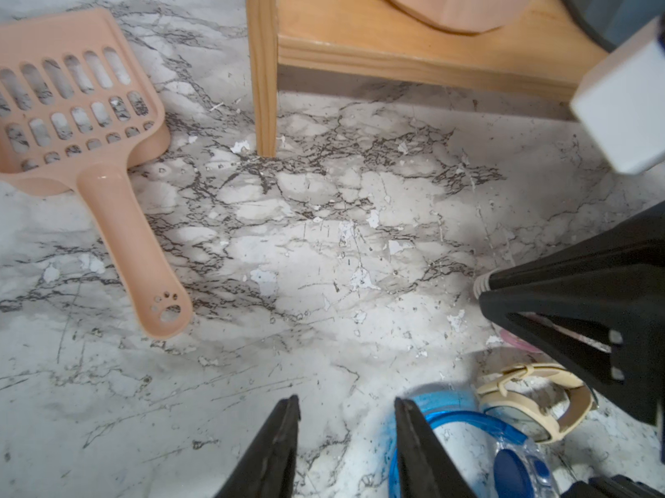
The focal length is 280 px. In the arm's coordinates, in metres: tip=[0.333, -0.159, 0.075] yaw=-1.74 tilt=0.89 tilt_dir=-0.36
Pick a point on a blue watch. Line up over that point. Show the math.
Blue watch: pixel (517, 452)
Going straight down, the gripper lands at: (318, 399)
Error right in the picture ≈ 0.099 m
Error up in the picture ≈ -0.023 m
Picture right, in the arm's axes = (cos(yaw), sin(yaw)) = (cos(-1.74), sin(-1.74)) = (-0.168, -0.986)
Picture up, in the arm's axes = (-sin(yaw), cos(yaw)) = (0.986, -0.168)
Move = error right × picture right + error up × picture up = 0.099 × (-0.168, -0.986) + (-0.023) × (0.986, -0.168) = (-0.039, -0.094) m
Goal = tip + move = (0.333, -0.159) + (-0.039, -0.094) = (0.294, -0.253) m
Distance to move = √((-0.039)² + (-0.094)²) = 0.102 m
Lined up before moving (within 0.02 m)? 0.102 ≥ 0.02, so no
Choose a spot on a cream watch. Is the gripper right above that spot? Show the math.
Cream watch: pixel (546, 401)
Going straight down, the gripper lands at: (318, 399)
Error right in the picture ≈ 0.146 m
Error up in the picture ≈ -0.003 m
Picture right, in the arm's axes = (cos(yaw), sin(yaw)) = (cos(-1.74), sin(-1.74)) = (-0.168, -0.986)
Picture up, in the arm's axes = (-sin(yaw), cos(yaw)) = (0.986, -0.168)
Move = error right × picture right + error up × picture up = 0.146 × (-0.168, -0.986) + (-0.003) × (0.986, -0.168) = (-0.027, -0.143) m
Goal = tip + move = (0.333, -0.159) + (-0.027, -0.143) = (0.306, -0.302) m
Distance to move = √((-0.027)² + (-0.143)²) = 0.146 m
Lined up (within 0.02 m)? 0.146 ≥ 0.02, so no
